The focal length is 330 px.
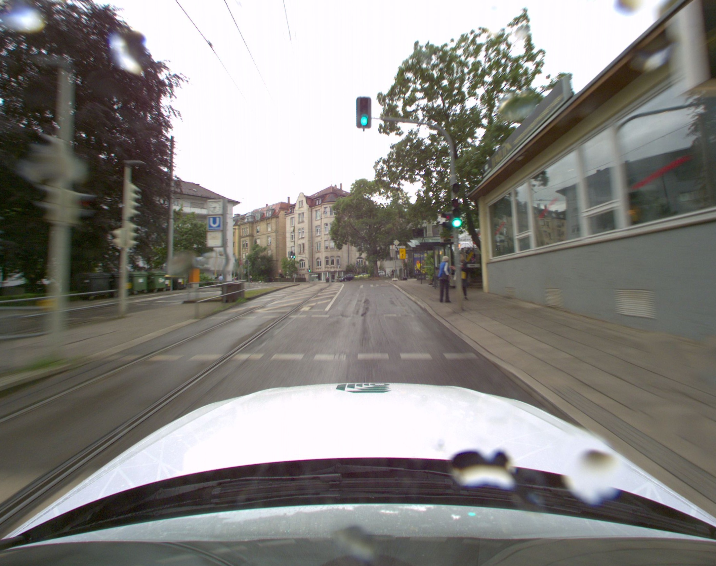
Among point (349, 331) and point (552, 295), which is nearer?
point (349, 331)

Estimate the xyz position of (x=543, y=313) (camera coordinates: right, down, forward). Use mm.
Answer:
(4706, 740, 8334)

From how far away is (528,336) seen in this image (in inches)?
252

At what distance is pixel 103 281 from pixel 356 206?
34583 mm

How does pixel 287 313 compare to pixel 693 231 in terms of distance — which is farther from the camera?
pixel 287 313

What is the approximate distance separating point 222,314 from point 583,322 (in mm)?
10314

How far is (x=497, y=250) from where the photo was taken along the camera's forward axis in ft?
41.3

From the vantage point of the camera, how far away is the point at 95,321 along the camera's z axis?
11.4 m

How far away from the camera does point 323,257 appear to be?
241 ft

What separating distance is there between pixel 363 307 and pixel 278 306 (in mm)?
3434

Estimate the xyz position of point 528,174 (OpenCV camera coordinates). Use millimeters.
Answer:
(5141, -3239, 9632)

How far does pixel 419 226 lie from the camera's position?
48.8 m

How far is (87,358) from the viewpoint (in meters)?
6.38

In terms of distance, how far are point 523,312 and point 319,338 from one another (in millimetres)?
5353

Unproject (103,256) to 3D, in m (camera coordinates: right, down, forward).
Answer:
(-15.09, -1.59, 19.24)

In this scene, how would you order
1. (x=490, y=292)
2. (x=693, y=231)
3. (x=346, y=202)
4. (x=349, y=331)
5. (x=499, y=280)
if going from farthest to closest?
(x=346, y=202) > (x=490, y=292) > (x=499, y=280) > (x=349, y=331) > (x=693, y=231)

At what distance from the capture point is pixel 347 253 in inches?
2922

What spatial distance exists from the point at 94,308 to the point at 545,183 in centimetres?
1955

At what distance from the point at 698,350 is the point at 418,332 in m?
4.47

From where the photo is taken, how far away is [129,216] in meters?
10.8

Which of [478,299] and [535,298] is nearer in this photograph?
[535,298]

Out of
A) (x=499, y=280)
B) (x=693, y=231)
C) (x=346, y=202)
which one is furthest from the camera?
(x=346, y=202)

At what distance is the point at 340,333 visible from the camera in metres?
7.77
